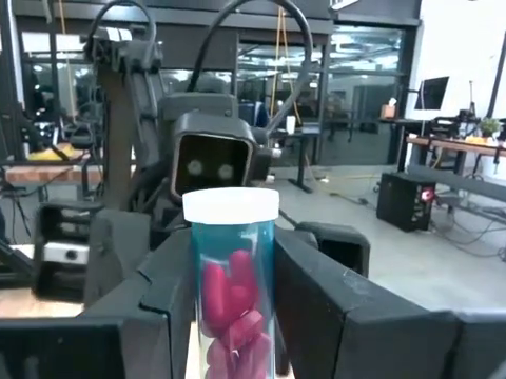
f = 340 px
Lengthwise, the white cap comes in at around 26 millimeters.
